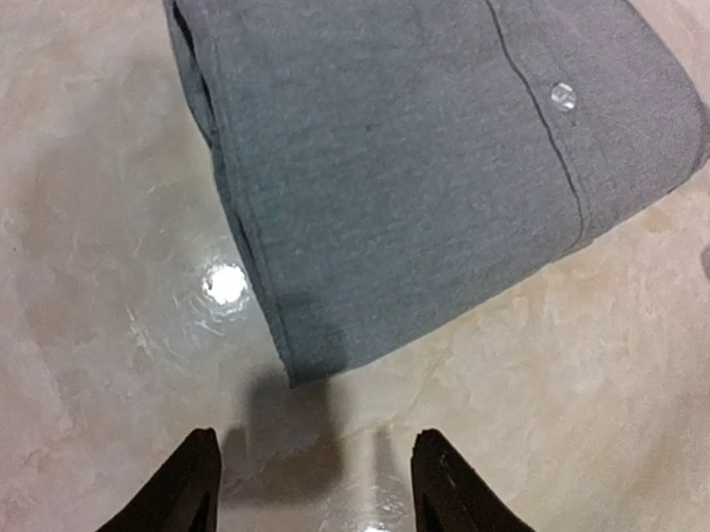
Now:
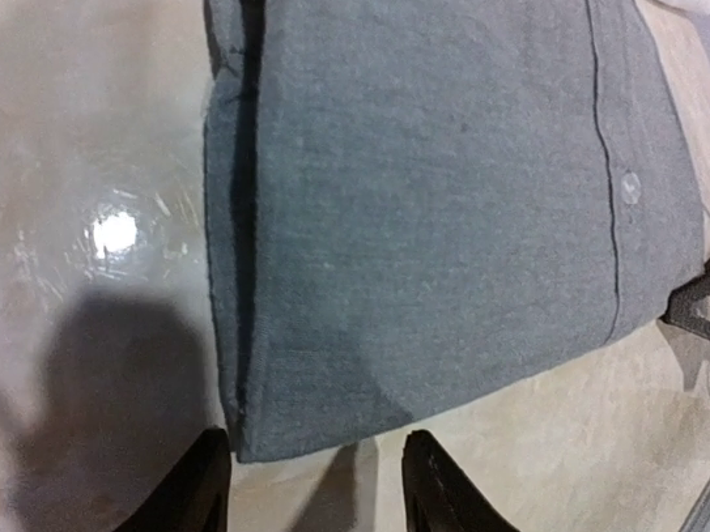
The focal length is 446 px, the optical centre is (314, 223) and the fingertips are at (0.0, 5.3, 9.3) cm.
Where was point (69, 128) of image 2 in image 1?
[140, 242]
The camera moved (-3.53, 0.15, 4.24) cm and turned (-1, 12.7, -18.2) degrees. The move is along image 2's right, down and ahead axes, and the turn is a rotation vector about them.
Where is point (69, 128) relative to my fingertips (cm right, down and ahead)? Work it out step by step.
In image 1: (140, 242)
Lens distortion: too large to triangulate
Depth: about 9.5 cm
Right of the camera: about -5.9 cm
Down from the camera: about -2.3 cm
From the fingertips = (right, down, depth) - fingertips = (-5.9, -2.3, 9.5) - (0.0, 5.3, 9.3) = (-5.9, -7.6, 0.2) cm
Would closing now pinch that exact spot? no
